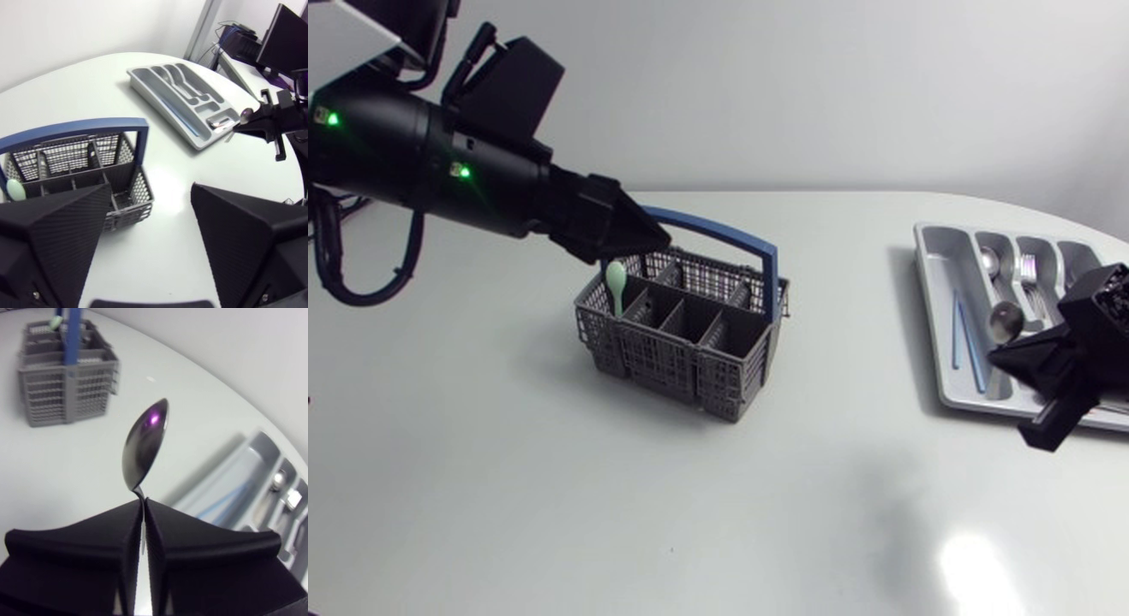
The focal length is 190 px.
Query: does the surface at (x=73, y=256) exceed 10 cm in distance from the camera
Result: no
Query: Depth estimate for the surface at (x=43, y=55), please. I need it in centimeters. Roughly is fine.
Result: 53
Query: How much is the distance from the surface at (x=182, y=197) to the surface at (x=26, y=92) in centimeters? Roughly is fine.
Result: 56
